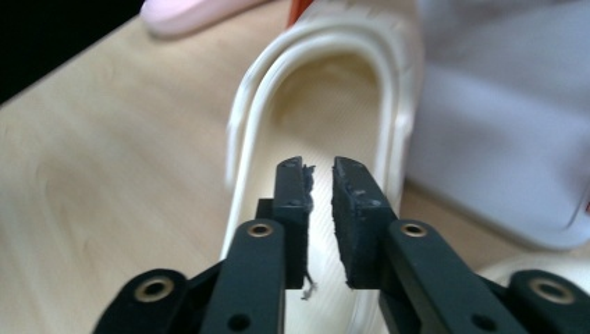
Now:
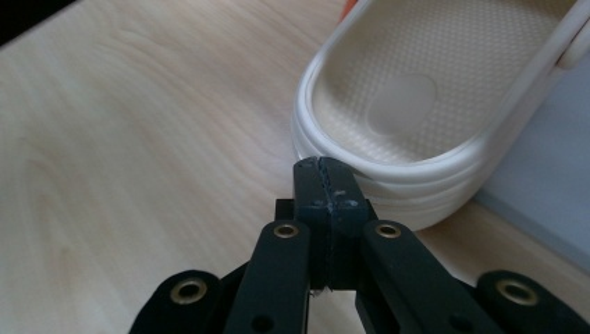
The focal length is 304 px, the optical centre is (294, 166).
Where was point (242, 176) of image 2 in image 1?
[218, 173]
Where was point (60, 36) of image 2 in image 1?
[63, 87]
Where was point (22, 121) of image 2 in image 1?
[38, 153]
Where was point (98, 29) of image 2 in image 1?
[95, 79]
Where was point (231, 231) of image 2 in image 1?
[212, 210]
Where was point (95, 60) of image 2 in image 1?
[95, 102]
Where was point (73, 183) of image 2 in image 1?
[86, 193]
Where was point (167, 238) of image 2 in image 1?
[165, 221]
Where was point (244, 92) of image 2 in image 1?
[215, 116]
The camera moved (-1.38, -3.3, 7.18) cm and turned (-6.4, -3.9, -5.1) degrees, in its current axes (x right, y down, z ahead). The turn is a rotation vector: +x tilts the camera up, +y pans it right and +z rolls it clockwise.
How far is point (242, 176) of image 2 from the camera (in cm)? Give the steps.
In image 1: (218, 173)
Lens distortion: small
With the camera's turn undone = (218, 173) rotated by (6.4, 3.9, 5.1) degrees = (241, 133)
Parallax in y = 133 - 176 = -43 px
Pixels from centre = 133 - 166 = -33 px
Depth = (focal length * move down - pixels from centre * move ahead) / parallax = (304 * (-3.3) - (-33) * 7.18) / (-43) = (-1003.2 - (-236.94)) / (-43) = -766.26 / (-43) = 17.8 cm
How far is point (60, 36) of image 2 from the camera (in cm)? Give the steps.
In image 1: (63, 87)
Lens distortion: small
With the camera's turn undone = (63, 87) rotated by (6.4, 3.9, 5.1) degrees = (95, 35)
Parallax in x = 95 - 60 = 35 px
Pixels from centre = 95 - 294 = -199 px
Depth = (focal length * move right - pixels from centre * move ahead) / parallax = (304 * (-1.38) - (-199) * 7.18) / 35 = (-419.52 - (-1428.82)) / 35 = 1009.3 / 35 = 28.8 cm
